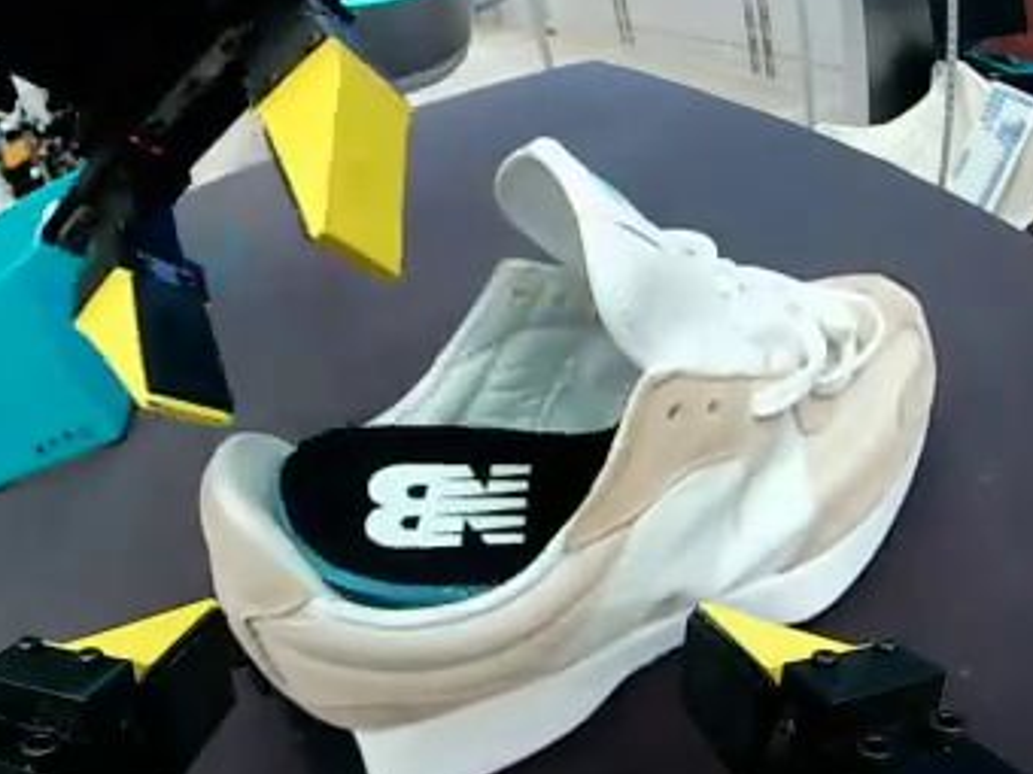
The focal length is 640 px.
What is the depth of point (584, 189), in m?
0.14
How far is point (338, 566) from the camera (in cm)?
14.2
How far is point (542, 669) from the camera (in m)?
0.15
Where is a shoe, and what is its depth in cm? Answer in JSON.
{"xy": [654, 429], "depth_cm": 13.5}
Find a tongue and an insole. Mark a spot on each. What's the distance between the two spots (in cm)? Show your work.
Tongue: pixel (660, 308), depth: about 13.8 cm
Insole: pixel (411, 514), depth: about 15.9 cm
Gap in the image plane: about 7.6 cm
Depth gap = 15.9 - 13.8 = 2.1 cm
Straight-line distance = sqrt(gap in the image plane^2 + depth gap^2) = sqrt(7.6^2 + 2.1^2) = 7.9 cm
